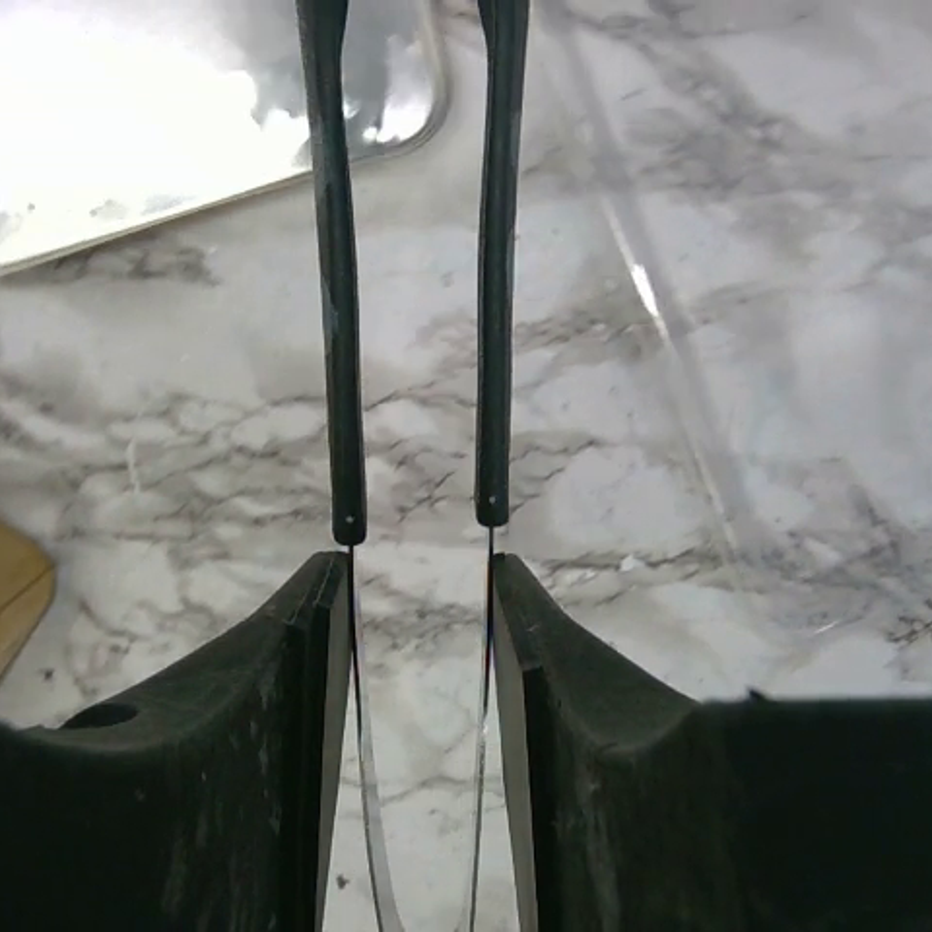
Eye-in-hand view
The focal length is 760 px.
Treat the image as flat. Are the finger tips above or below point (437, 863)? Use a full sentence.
In the image, the finger tips are above point (437, 863).
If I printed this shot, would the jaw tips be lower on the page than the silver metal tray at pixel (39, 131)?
Yes.
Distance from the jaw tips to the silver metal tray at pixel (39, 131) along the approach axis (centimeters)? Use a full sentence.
Along the tool axis, the silver metal tray at pixel (39, 131) sits beyond the tool tip by 16.7 centimeters.
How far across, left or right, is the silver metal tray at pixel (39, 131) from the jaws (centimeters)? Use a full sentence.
The left-right offset of the silver metal tray at pixel (39, 131) with respect to the end effector is 13.0 centimeters left.
